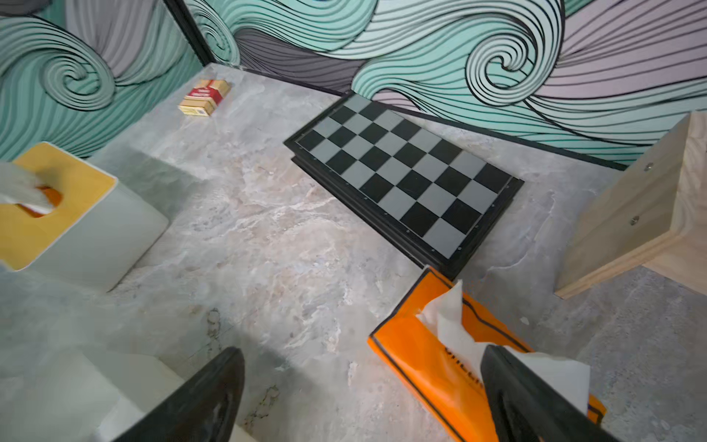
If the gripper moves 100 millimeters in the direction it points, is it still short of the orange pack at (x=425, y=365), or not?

nope

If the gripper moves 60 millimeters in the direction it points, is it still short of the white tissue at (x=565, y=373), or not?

nope

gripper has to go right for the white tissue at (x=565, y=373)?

yep

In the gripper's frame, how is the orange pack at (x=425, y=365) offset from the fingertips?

right 49 millimeters, then down 91 millimeters, then forward 60 millimeters

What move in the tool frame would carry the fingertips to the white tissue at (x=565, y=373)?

right 134 millimeters, then down 70 millimeters, then forward 41 millimeters

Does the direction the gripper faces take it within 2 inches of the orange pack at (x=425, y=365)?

nope

